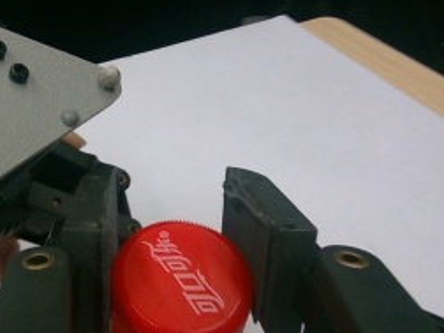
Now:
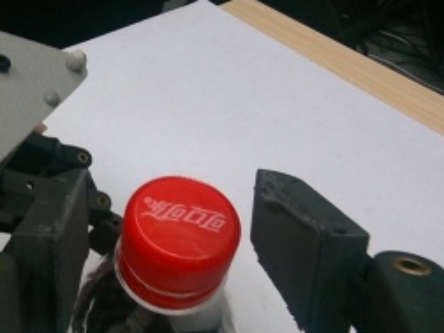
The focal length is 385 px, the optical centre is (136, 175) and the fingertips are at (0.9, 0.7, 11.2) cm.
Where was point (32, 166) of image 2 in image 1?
[62, 182]
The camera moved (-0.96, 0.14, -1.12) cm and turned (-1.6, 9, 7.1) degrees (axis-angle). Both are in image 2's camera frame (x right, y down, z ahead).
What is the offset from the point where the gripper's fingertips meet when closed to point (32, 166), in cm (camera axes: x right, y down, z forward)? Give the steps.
In image 1: (62, 182)
Lens distortion: small
Without the rotation = (62, 182) rotated by (1.6, -9, -7.1) degrees = (-2, 185)
Disparity in x = -2 - 32 = -34 px
Pixels from centre = -2 - 136 = -138 px
Depth = (focal length · move right - pixels from centre · move ahead) / disparity = (385 · (-0.96) - (-138) · (-1.12)) / (-34) = (-369.6 - 154.56) / (-34) = -524.16 / (-34) = 15.4 cm
Right of the camera = (x - centre x) · depth / focal length = (32 - 136) · 15.4 / 385 = -4.2 cm
Down from the camera = (y - centre y) · depth / focal length = (166 - 175) · 15.4 / 385 = -0.4 cm
Offset = (right, down, depth) - fingertips = (-4.2, -0.4, 15.4) - (0.9, 0.7, 11.2) = (-5.1, -1.1, 4.2) cm
Between the fingers? no
